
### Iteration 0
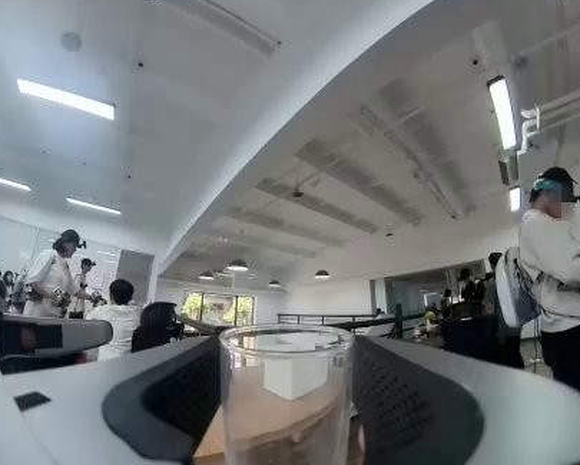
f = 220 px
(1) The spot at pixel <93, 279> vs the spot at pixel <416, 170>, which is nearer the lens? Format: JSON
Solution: {"result": "spot at pixel <416, 170>"}

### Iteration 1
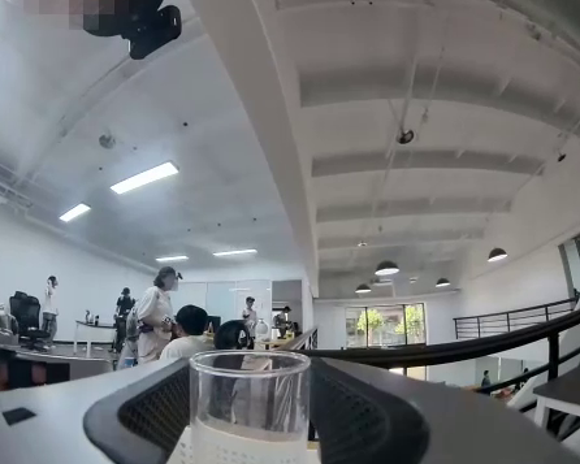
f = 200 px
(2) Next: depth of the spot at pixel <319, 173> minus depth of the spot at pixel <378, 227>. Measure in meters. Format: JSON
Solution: {"result_m": -1.66}

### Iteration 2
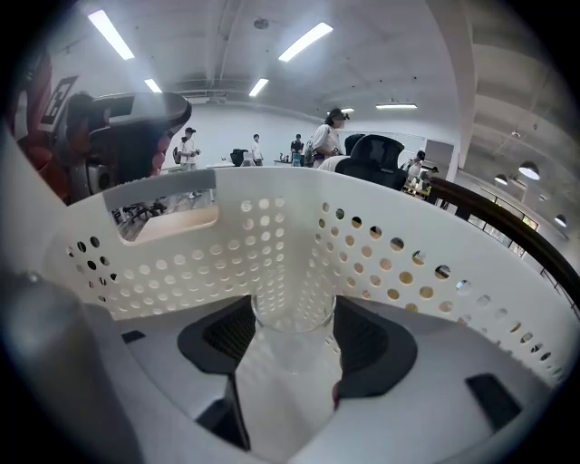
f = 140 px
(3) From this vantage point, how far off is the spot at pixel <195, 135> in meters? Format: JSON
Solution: {"result_m": 3.84}
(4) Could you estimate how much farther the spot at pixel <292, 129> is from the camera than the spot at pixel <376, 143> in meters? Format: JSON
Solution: {"result_m": 4.63}
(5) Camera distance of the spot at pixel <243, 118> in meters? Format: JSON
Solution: {"result_m": 4.28}
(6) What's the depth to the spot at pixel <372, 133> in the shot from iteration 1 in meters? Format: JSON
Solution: {"result_m": 2.88}
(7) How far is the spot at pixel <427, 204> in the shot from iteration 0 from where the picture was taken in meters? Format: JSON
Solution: {"result_m": 4.93}
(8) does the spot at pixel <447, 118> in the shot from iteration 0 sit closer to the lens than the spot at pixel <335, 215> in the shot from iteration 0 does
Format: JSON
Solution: {"result": true}
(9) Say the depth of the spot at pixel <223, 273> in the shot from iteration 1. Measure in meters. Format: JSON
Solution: {"result_m": 5.71}
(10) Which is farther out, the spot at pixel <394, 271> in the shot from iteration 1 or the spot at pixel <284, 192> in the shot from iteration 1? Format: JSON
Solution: {"result": "spot at pixel <394, 271> in the shot from iteration 1"}
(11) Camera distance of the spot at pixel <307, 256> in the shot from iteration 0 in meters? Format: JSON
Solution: {"result_m": 8.21}
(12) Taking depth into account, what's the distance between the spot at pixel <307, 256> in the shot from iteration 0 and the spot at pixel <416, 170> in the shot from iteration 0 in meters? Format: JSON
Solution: {"result_m": 5.47}
